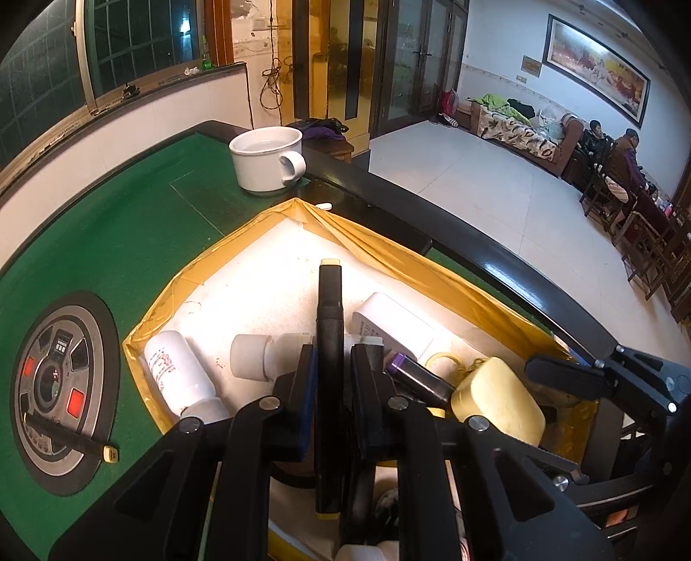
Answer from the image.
Prompt: How far is the black marker at [330, 327] located from the spot at [496, 173]?
Options: 111 in | 61 in | 34 in
Response: 111 in

Prompt: How far is it from the white mug at [268, 157] over to the green felt table at [108, 215]?
Options: 11 in | 43 in | 22 in
Response: 11 in

Prompt: The black marker at [330, 327] or the white mug at [268, 157]: which one is nearer the camera?
Options: the white mug | the black marker
Response: the black marker

Prompt: For this image, determine the depth of the green felt table at [108, 215].
Options: 22 in | 12 in | 3 in | 6 in
Response: 12 in

Prompt: From the camera, how far is the spot at [279, 179]?
Options: 11 in | 16 in
Response: 11 in

Prompt: Give the depth of the spot at [401, 435] relative to the camera.
Options: 9 in | 2 in | 3 in | 5 in
Response: 3 in

